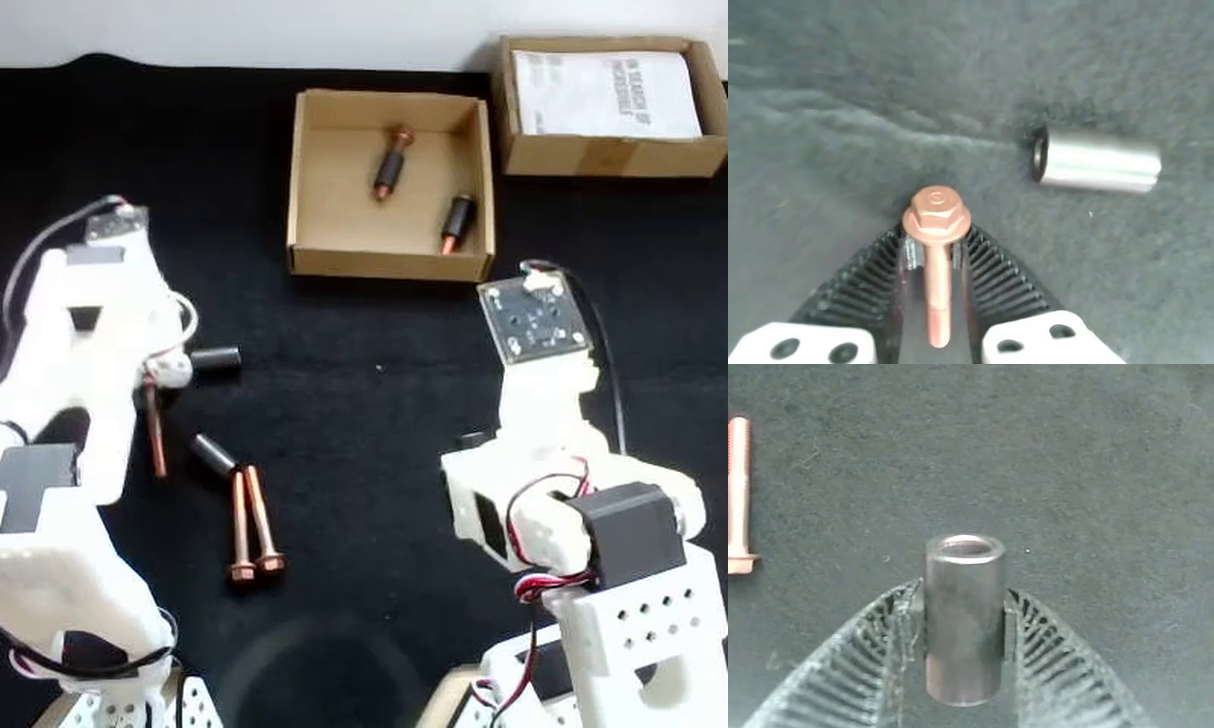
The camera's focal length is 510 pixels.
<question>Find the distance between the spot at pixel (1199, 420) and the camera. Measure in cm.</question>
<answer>24.3</answer>
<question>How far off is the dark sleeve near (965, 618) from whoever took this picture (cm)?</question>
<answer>12.1</answer>
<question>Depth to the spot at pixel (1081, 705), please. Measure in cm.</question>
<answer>9.2</answer>
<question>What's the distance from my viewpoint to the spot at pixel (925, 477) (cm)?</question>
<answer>25.4</answer>
